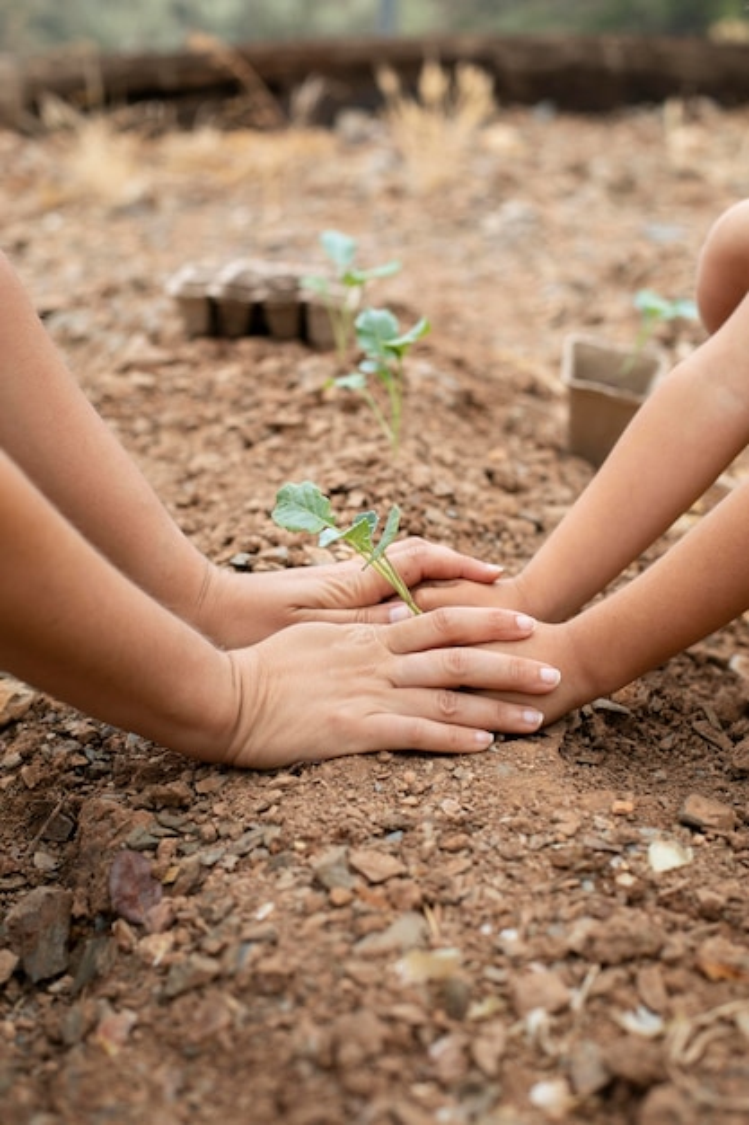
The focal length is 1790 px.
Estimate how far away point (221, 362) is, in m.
1.285
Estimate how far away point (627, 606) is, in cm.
86.1
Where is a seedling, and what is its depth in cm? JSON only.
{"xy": [327, 531], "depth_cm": 89.3}
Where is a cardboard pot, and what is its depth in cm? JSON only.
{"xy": [604, 392], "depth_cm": 114.3}
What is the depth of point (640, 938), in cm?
73.7
